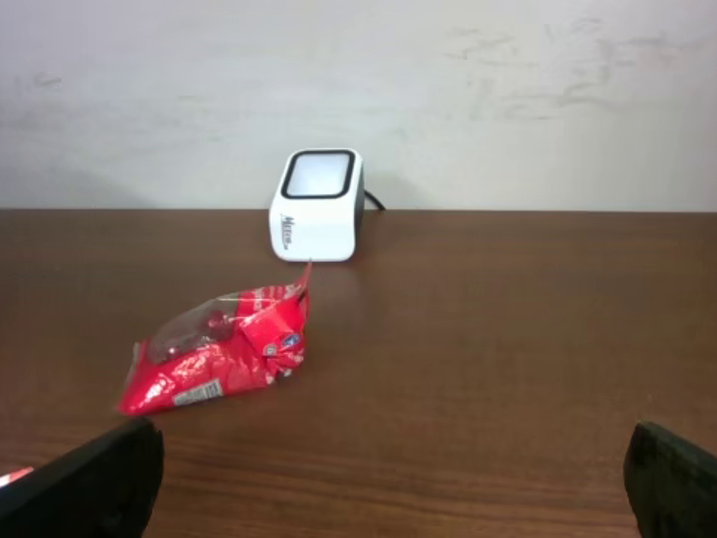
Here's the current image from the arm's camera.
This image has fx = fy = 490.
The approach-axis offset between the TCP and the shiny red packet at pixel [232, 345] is 0.211 m.
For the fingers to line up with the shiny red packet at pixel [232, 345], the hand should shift 0.112 m to the left.
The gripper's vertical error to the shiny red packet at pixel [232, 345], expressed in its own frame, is 0.119 m down.
